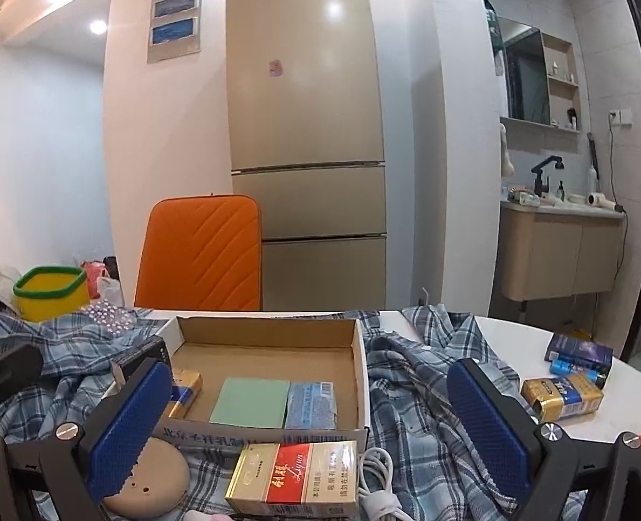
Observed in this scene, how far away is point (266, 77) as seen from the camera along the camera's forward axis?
98.4cm

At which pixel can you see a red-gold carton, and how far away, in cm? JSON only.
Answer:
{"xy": [294, 478], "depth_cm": 18.8}

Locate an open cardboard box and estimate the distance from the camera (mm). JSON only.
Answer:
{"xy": [267, 348], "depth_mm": 405}

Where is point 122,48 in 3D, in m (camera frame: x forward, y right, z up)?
(1.356, -1.120, 1.222)

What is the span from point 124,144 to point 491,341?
1876 millimetres

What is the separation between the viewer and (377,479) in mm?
214

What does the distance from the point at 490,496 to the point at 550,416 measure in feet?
0.390

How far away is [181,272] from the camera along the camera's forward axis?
74.3cm

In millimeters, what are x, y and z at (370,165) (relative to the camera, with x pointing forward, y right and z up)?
(1066, 168, 315)

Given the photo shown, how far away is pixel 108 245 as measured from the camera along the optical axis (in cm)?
299.9

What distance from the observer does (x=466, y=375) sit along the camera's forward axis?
0.304 ft

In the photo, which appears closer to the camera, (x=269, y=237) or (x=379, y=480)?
(x=379, y=480)

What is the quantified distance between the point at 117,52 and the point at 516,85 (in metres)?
2.221

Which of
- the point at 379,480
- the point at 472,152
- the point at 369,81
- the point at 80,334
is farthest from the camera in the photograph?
the point at 472,152

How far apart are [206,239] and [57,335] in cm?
41.3

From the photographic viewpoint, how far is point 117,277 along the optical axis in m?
2.507

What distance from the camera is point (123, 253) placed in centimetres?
169.4

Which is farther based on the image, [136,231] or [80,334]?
[136,231]

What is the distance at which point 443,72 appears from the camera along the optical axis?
3.384ft
